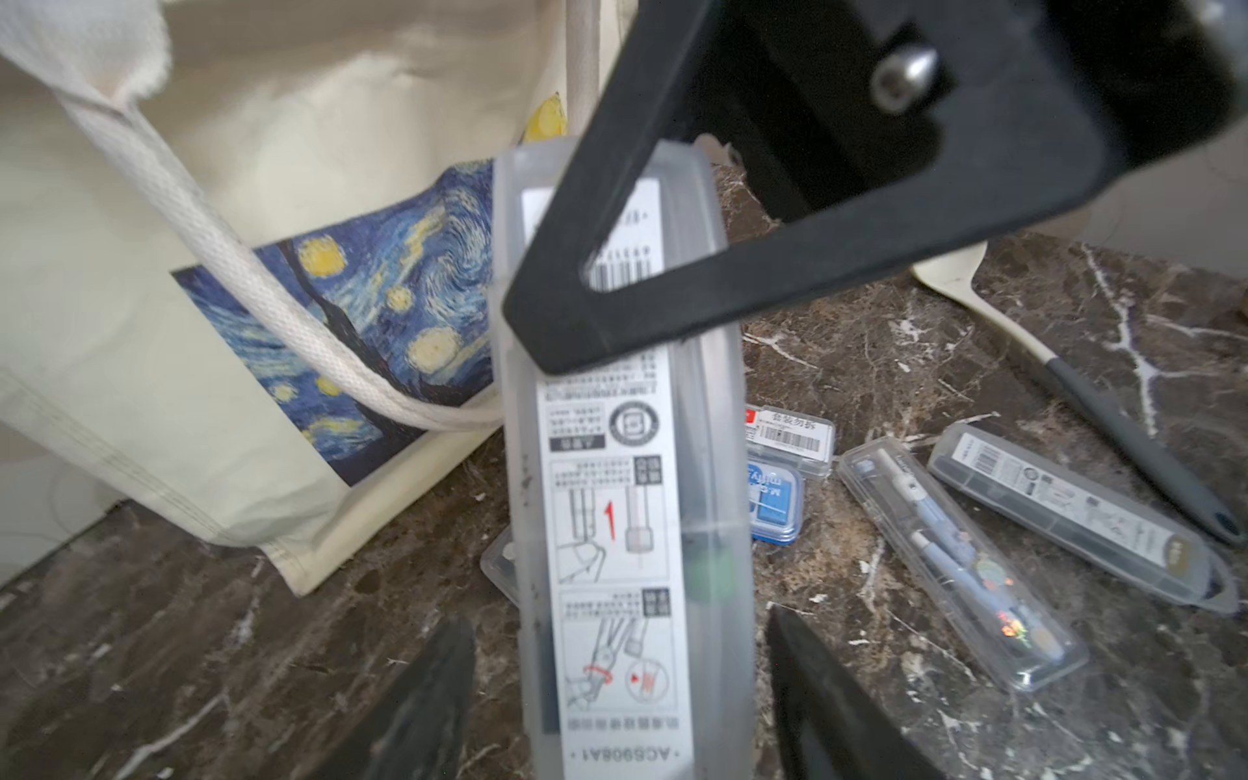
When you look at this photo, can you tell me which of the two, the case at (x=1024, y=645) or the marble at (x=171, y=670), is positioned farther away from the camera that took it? marble
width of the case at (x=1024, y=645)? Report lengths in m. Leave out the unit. 0.048
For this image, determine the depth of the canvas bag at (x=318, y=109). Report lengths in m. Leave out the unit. 0.161
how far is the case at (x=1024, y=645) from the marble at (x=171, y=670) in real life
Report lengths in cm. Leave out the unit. 48.6
